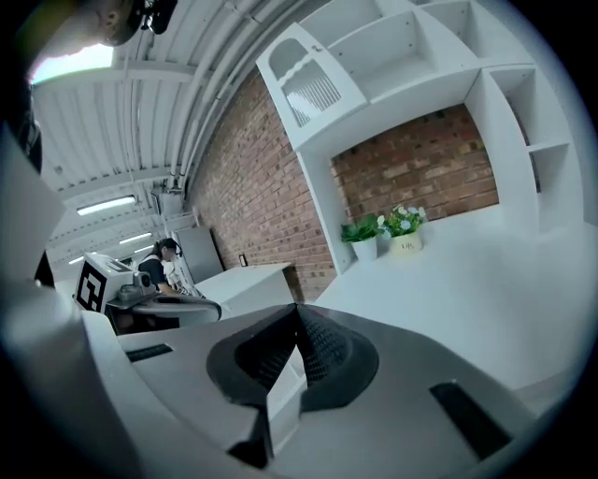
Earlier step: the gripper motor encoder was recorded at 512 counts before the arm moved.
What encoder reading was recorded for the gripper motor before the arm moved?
The recorded encoder reading was 512 counts.
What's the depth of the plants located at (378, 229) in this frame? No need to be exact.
49 cm
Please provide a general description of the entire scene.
The photograph is a wide, fisheye view of an indoor space with a brick wall, a pale ceiling with exposed pipes, and bright overhead lights. White furniture with open shelves stands on the right, with greenery in pots on its surface. A dark gripper occupies the foreground, and a person is visible in the background on the left.
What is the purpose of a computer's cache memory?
Cache memory stores frequently used data close to the processor so that it can be accessed more quickly.
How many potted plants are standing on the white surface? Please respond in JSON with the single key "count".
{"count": 2}
